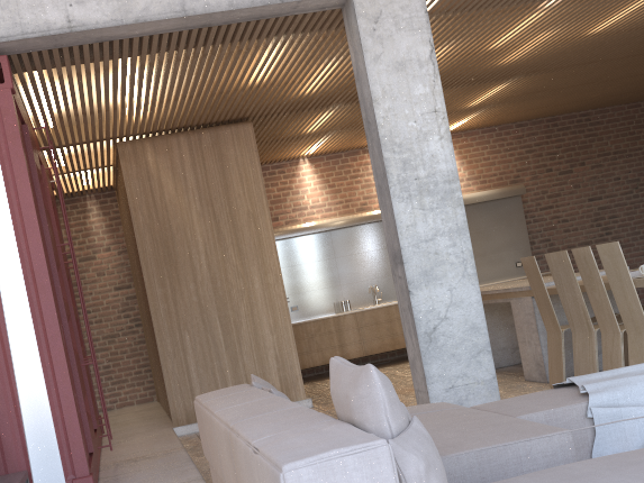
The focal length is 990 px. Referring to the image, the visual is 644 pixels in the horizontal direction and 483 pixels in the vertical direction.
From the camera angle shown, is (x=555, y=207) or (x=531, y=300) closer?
(x=531, y=300)

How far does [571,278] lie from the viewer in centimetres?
775

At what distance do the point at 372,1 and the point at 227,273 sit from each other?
14.1ft

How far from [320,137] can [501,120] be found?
3391 mm

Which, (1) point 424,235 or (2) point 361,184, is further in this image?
(2) point 361,184

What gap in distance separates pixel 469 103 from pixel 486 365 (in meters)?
6.63

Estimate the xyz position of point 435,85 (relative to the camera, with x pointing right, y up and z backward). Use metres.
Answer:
(0.81, 1.10, -7.20)

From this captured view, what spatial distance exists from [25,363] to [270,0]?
4692 millimetres

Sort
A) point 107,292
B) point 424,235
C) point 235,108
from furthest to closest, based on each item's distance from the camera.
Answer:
1. point 107,292
2. point 235,108
3. point 424,235

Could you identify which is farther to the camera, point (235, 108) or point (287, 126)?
point (287, 126)

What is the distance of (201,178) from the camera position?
422 inches

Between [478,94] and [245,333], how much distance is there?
4410 millimetres

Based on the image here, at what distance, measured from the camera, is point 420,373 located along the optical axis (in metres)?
7.08

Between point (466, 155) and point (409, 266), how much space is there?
8.87 m

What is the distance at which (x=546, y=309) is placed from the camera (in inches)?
330

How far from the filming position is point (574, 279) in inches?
304

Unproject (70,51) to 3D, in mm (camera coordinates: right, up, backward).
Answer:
(-1900, 1427, -7553)

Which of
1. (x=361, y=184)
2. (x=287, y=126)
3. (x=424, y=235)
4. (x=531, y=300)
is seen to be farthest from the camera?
(x=361, y=184)

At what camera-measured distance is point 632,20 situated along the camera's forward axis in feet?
32.8

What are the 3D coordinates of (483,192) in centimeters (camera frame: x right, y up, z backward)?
(243, 72, -1499)

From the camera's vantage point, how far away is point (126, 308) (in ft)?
47.0

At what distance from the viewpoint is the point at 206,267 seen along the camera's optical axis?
419 inches

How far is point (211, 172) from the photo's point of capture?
35.3 ft
